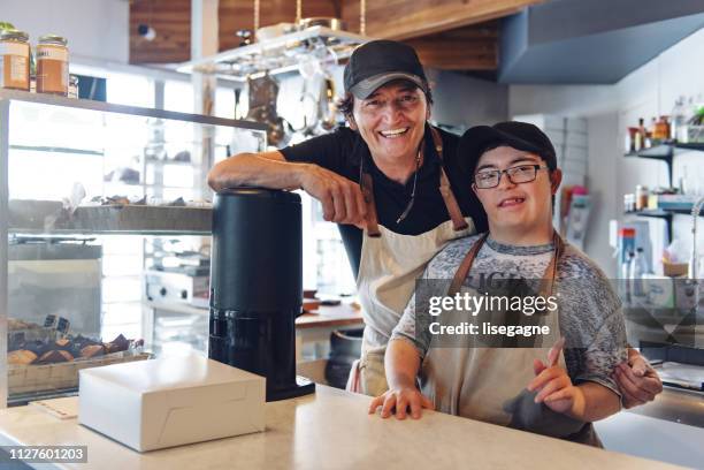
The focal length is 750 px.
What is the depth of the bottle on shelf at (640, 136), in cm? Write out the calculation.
Endpoints: (642, 117), (638, 150)
Actual size ≈ 22.5 cm
Size in the image = √((642 - 638)² + (150 - 117)²) = 33 px
Distance from the camera = focal length · actual size / size in the image = 750 · 22.5 / 33 = 511.4 cm
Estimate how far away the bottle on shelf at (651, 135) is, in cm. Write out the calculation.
Endpoints: (643, 120), (643, 147)
Actual size ≈ 17.3 cm
Size in the image = 147 - 120 = 27 px
Distance from the camera = focal length · actual size / size in the image = 750 · 17.3 / 27 = 480.6 cm
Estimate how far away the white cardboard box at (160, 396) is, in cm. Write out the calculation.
Endpoints: (77, 417), (265, 384)
Actual size ≈ 31.9 cm
Size in the image = √((265 - 77)² + (417 - 384)²) = 191 px
Distance from the camera = focal length · actual size / size in the image = 750 · 31.9 / 191 = 125.3 cm
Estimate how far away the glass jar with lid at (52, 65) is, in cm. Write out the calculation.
Endpoints: (52, 35), (52, 94)
Actual size ≈ 12.9 cm
Size in the image = 94 - 35 = 59 px
Distance from the camera = focal length · actual size / size in the image = 750 · 12.9 / 59 = 164.0 cm
